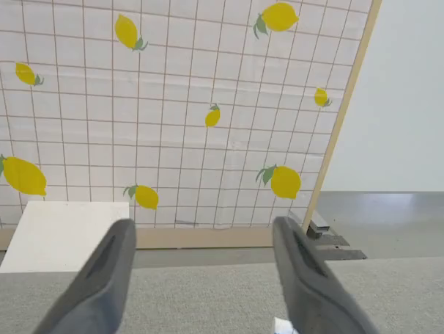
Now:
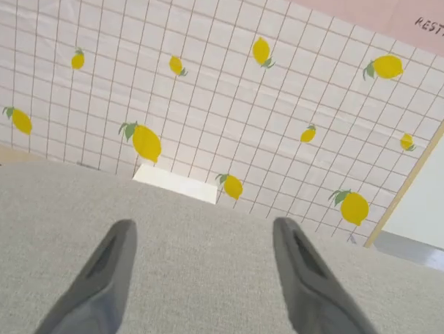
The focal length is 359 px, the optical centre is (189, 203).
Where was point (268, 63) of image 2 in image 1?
[140, 44]
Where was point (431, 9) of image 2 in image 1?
out of view
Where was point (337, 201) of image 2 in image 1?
[265, 180]
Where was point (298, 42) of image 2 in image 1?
[168, 11]
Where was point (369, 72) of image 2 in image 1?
[260, 28]
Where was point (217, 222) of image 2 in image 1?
hidden
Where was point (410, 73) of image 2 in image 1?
[306, 19]
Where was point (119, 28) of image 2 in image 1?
out of view
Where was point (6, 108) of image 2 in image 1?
out of view
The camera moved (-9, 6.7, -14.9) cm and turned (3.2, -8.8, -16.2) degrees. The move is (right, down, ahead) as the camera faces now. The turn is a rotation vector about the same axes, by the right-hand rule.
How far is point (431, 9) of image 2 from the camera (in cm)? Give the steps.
In image 1: out of view, so can't triangulate
Depth by eye ~ 73.0 cm
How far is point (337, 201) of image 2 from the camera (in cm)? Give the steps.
In image 1: (265, 180)
Lens distortion: small
Corrected for the turn = (265, 180) rotated by (-3.2, 8.8, 16.2) degrees = (325, 230)
Disparity in y = 230 - 201 = 29 px
Pixels from centre = 230 - 203 = 27 px
Depth = (focal length * move down - pixels from centre * move ahead) / disparity = (359 * 6.7 - 27 * (-14.9)) / 29 = (2405.3 - (-402.3)) / 29 = 2807.6 / 29 = 96.8 cm
